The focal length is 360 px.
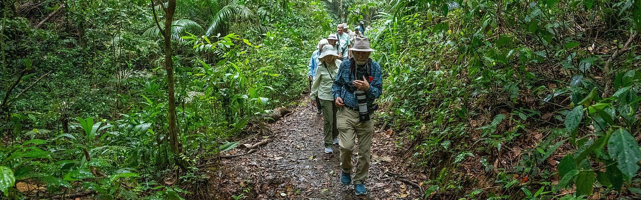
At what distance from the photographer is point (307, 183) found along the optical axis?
486 centimetres

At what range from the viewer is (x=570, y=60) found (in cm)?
304

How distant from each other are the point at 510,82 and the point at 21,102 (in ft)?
26.5

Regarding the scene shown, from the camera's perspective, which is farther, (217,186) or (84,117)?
(84,117)

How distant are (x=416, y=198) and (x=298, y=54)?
9.04 m

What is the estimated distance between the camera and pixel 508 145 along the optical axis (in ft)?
13.1

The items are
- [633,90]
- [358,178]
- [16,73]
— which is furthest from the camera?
[16,73]

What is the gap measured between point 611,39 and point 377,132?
3.82 metres

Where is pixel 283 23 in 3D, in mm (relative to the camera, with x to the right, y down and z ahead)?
(-1414, -2894, 13586)

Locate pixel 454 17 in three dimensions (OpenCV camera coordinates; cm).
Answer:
(221, -137, 591)

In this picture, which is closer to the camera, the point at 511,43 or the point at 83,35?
the point at 511,43

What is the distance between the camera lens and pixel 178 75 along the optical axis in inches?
225

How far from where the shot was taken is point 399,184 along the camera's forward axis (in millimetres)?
4691

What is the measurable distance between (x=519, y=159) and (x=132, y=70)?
903 centimetres

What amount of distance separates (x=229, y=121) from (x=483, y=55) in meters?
4.20

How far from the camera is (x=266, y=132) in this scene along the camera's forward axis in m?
6.79

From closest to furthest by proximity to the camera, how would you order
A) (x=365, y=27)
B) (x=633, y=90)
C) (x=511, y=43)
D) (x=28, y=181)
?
(x=633, y=90) → (x=28, y=181) → (x=511, y=43) → (x=365, y=27)

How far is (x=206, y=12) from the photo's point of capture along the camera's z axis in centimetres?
1415

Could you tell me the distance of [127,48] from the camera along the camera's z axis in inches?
366

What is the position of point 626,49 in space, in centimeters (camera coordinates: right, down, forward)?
(274, -45, 321)

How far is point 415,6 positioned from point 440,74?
238 centimetres

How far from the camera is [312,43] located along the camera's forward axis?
47.9ft

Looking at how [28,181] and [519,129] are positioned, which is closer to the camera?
[28,181]
